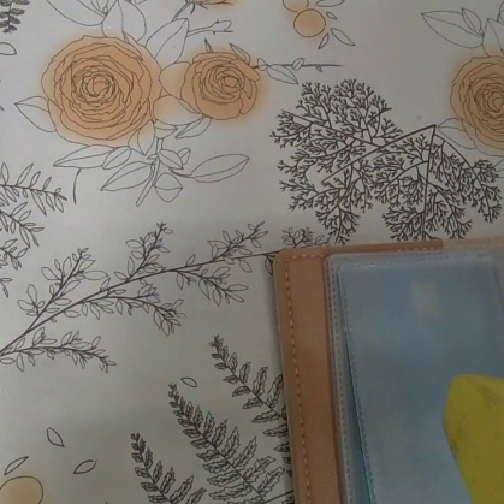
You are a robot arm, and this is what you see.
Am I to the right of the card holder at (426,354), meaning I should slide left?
nope

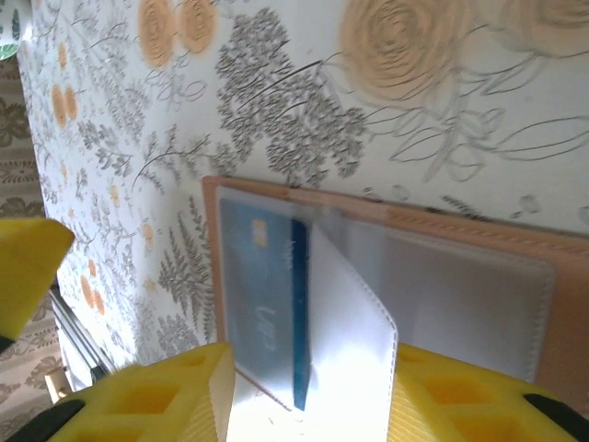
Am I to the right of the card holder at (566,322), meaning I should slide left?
nope

